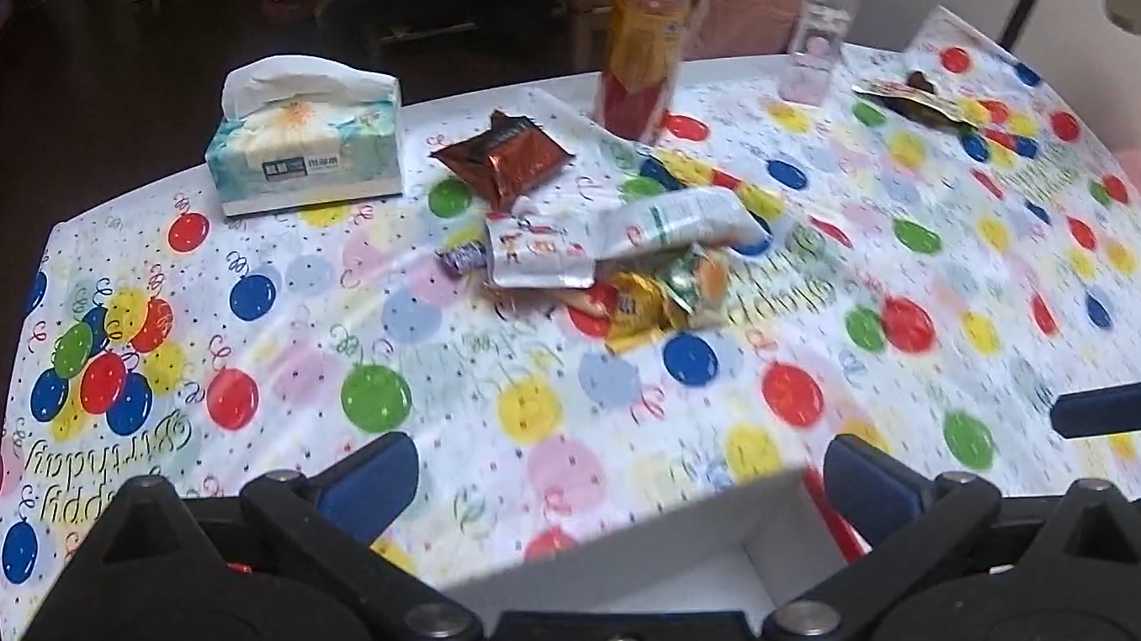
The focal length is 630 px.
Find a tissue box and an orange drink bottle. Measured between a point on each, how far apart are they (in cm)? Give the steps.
Tissue box: at (305, 140), depth ≈ 42.0 cm
Orange drink bottle: at (641, 44), depth ≈ 49.3 cm
Offset across the image ≈ 27.1 cm
Depth offset = 49.3 − 42.0 = 7.3 cm
Distance = √(offset across the image² + depth offset²) = √(27.1² + 7.3²) = 28.1 cm
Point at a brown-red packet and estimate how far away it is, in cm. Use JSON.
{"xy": [505, 159], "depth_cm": 47.2}
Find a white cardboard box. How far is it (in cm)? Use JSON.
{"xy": [638, 548], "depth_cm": 25.8}
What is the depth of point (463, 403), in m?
0.380
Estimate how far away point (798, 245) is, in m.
0.502
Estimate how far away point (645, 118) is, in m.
0.548
